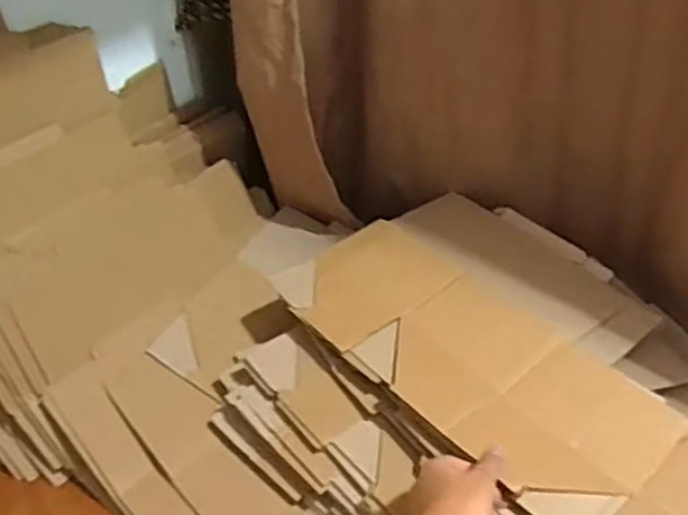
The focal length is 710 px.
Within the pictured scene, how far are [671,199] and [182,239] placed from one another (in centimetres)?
55.5

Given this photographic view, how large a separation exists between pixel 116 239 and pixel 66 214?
0.063m

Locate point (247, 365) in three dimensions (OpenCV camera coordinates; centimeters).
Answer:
(-10.3, 11.4, 75.5)

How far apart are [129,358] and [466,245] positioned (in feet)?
1.339

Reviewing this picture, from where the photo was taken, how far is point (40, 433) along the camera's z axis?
0.739 meters

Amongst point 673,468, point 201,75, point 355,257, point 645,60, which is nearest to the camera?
point 673,468

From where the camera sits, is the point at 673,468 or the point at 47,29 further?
the point at 47,29

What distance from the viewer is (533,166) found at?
0.896 meters

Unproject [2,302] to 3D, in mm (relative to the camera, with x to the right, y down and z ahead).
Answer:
(-361, 48, 739)

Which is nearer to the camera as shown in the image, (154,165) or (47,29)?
(47,29)

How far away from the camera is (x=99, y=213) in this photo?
808 millimetres

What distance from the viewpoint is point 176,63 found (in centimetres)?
92.8

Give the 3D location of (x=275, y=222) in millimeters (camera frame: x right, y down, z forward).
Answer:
(-94, -47, 966)

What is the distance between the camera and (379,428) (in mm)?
696

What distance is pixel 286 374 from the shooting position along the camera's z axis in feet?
2.424

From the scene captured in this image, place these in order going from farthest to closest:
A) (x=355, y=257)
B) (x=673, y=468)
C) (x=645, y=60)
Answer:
(x=355, y=257) > (x=645, y=60) > (x=673, y=468)

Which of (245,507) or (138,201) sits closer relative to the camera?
(245,507)

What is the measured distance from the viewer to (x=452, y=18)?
0.775m

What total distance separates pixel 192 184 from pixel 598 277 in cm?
49.9

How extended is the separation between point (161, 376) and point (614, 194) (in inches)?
21.93

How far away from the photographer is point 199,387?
79.6 centimetres

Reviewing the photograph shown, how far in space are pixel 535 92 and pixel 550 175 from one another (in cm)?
11.1

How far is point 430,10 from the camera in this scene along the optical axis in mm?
770
